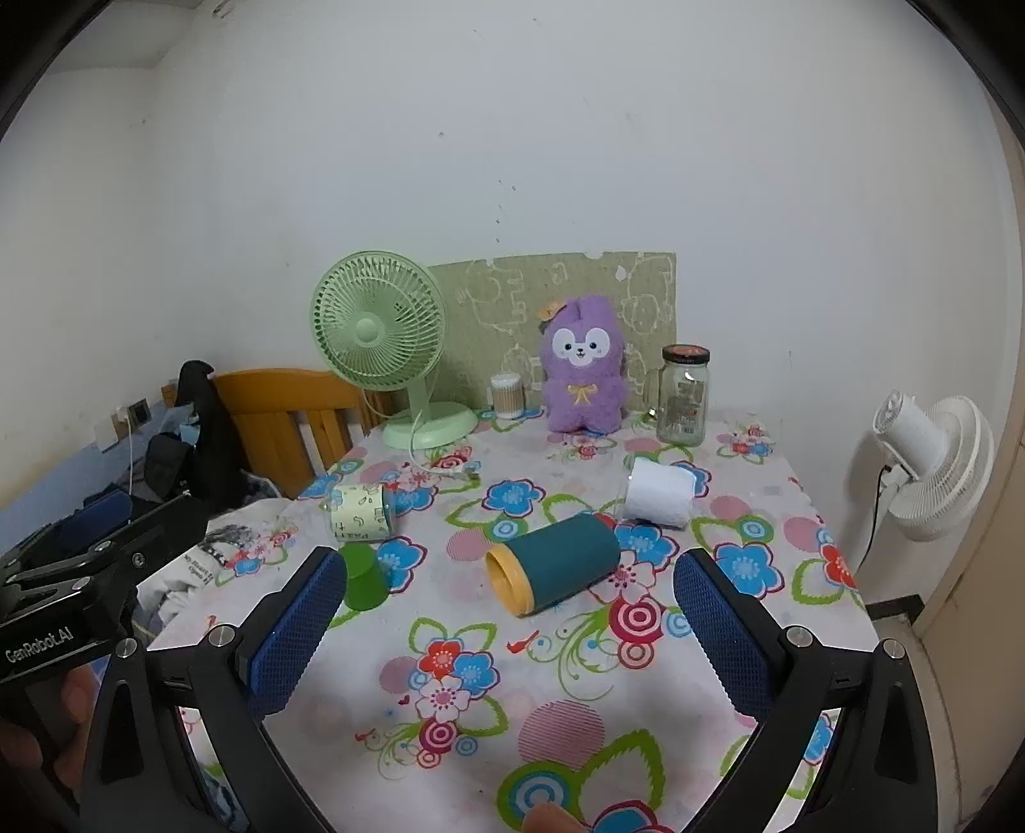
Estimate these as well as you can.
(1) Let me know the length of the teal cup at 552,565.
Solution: Approximately 12.2 cm.
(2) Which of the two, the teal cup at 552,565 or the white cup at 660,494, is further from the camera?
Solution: The white cup.
